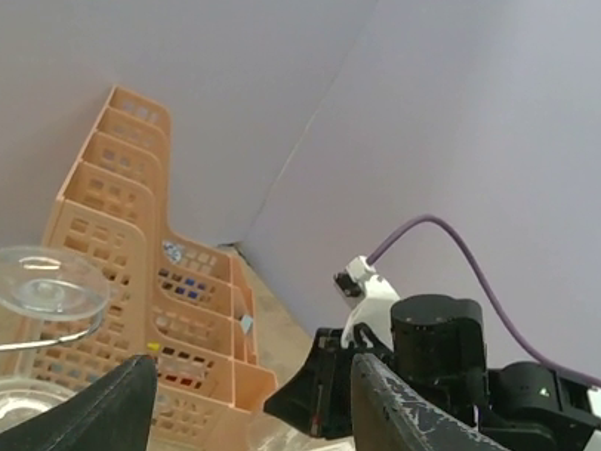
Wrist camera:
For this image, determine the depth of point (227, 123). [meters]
Around 0.955 meters.
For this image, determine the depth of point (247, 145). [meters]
Around 1.022 meters.
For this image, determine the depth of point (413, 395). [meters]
Around 0.111 meters.
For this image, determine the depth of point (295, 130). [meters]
Around 1.077 meters.
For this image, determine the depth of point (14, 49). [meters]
Around 0.662 meters.
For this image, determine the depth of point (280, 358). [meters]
Around 0.930 meters.
